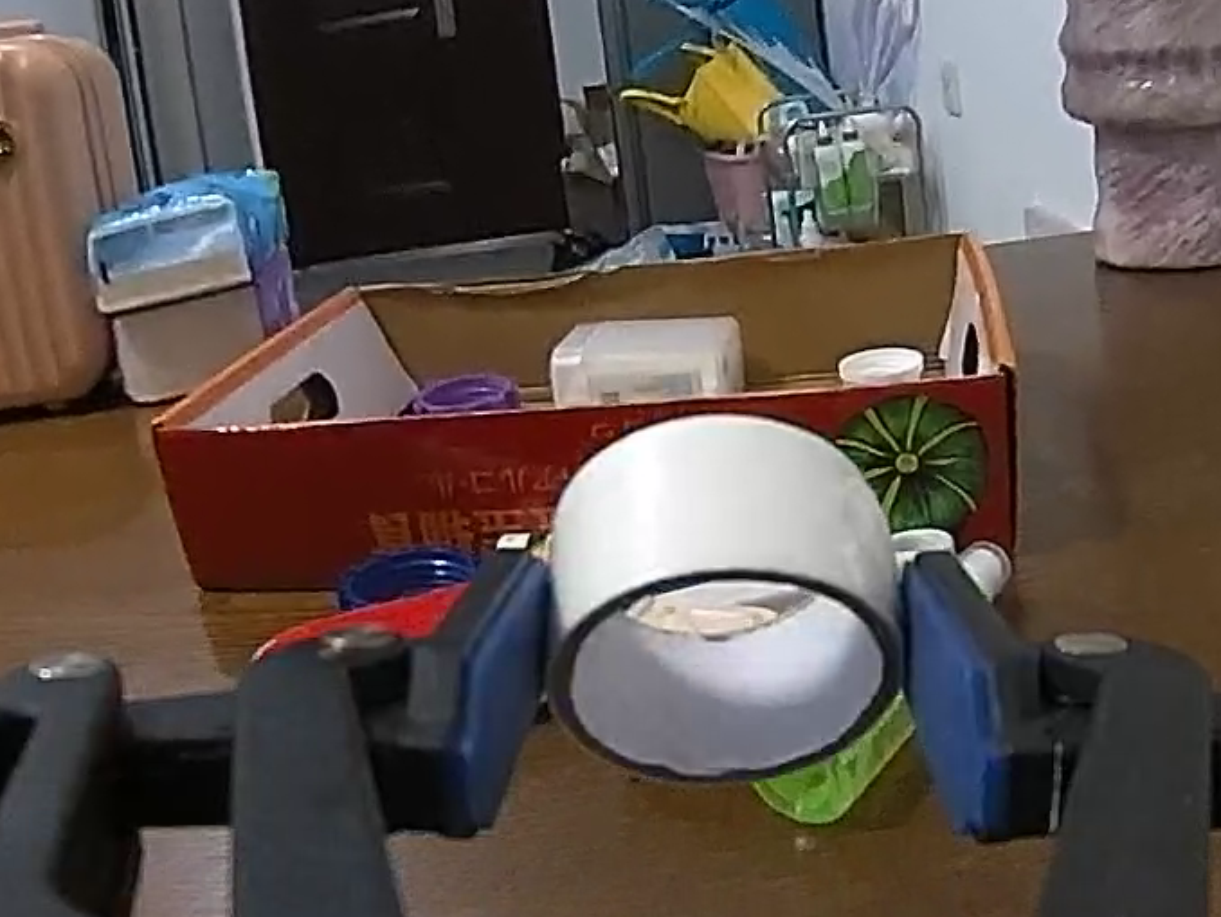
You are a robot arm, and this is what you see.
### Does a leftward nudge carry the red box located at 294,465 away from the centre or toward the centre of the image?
away from the centre

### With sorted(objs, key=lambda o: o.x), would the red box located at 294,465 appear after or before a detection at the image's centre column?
before

